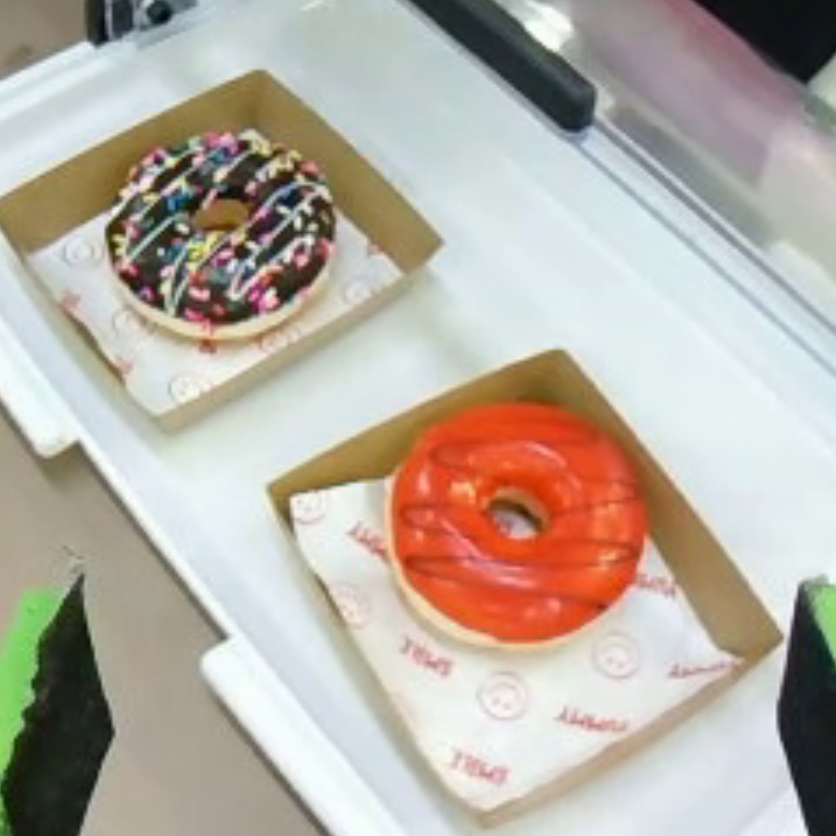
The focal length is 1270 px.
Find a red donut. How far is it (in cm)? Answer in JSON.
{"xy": [519, 515], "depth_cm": 44.5}
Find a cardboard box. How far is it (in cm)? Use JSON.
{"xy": [50, 204], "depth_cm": 51.9}
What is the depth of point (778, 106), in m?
0.363
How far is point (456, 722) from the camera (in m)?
0.413
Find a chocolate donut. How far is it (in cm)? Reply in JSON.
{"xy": [222, 222], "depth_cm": 50.5}
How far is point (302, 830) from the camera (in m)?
0.393
